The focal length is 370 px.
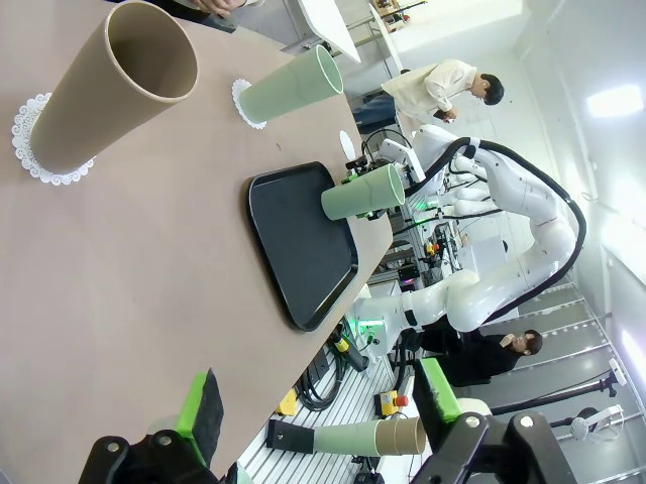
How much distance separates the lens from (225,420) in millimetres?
382

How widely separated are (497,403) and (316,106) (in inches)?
148.48

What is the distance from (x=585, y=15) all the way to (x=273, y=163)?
12.071ft

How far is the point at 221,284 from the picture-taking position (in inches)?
17.41

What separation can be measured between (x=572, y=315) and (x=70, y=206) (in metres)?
5.181

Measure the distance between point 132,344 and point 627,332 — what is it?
4568mm

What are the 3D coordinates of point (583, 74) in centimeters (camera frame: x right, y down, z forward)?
(270.3, -179.5, 278.0)

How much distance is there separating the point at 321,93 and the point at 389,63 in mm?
3651

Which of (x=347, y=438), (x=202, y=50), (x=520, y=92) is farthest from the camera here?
(x=520, y=92)

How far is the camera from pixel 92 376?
260 mm

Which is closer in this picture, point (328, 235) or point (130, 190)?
point (130, 190)

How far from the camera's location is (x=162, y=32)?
0.748 feet

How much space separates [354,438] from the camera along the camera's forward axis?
2.339ft

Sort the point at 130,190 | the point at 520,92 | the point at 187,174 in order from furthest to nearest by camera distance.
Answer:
the point at 520,92
the point at 187,174
the point at 130,190

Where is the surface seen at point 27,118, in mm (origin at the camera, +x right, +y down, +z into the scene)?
(-271, -119, 241)

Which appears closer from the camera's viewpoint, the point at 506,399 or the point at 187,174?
the point at 187,174

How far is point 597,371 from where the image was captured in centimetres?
294.8

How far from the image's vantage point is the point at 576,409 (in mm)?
2753

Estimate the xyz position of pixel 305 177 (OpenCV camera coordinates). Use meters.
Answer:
(-0.034, -0.137, 0.713)

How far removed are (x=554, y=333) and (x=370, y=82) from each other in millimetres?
3867

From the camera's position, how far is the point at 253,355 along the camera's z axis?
18.05 inches

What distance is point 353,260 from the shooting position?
820 millimetres

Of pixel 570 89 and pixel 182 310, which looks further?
pixel 570 89
